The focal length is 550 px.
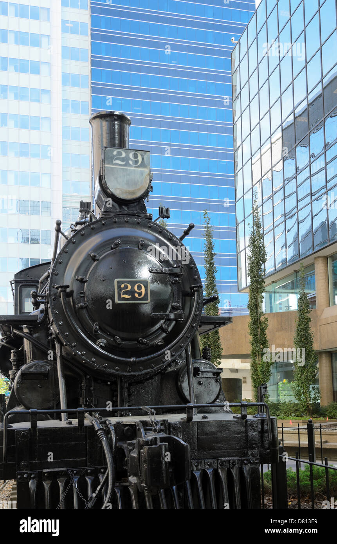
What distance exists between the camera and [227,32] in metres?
60.1

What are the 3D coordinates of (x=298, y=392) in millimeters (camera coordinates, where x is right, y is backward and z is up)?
(4396, -18781, -4097)

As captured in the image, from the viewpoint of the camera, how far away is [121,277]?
5.45m

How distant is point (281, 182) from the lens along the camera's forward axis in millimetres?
23469

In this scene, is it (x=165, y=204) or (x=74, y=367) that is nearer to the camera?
(x=74, y=367)

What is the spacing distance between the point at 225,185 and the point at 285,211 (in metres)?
32.6

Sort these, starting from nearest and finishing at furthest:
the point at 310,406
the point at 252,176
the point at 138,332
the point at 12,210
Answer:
the point at 138,332 < the point at 310,406 < the point at 252,176 < the point at 12,210

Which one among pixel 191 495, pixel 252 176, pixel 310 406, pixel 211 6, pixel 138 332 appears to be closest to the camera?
pixel 191 495

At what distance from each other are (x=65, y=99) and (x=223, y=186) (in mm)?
17011

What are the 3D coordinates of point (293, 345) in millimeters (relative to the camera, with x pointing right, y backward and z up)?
(4599, -20391, -2718)

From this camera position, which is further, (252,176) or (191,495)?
(252,176)

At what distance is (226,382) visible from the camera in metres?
29.6

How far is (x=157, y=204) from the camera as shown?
49031mm

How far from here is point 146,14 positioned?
56.9 metres

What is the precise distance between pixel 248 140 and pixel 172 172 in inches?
944

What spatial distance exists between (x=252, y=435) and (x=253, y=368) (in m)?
15.3

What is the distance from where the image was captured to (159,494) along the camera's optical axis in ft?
14.3

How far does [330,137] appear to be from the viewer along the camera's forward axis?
19.3m

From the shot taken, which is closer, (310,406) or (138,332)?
(138,332)

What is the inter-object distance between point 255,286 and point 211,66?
42867 millimetres

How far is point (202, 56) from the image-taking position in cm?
5781

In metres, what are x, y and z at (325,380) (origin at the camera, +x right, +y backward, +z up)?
(5.77, -20.34, -3.99)

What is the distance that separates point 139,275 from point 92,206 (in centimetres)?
2222
